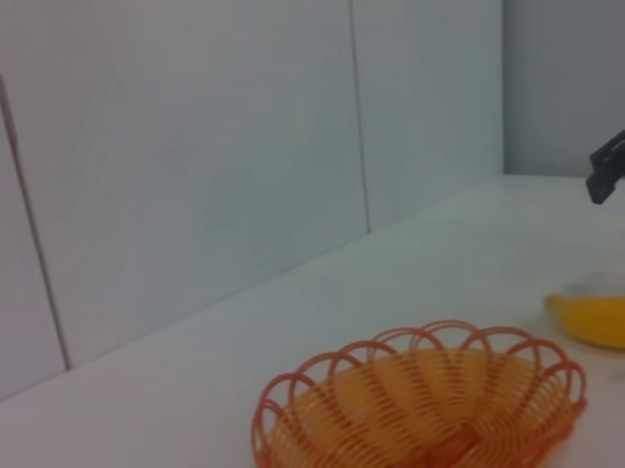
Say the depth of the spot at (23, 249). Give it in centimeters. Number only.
42.6
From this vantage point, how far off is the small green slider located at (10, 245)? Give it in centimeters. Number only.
Can't see any small green slider.
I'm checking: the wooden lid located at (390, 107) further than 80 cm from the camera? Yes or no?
Not in view.
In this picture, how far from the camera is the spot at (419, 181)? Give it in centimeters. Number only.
78.1
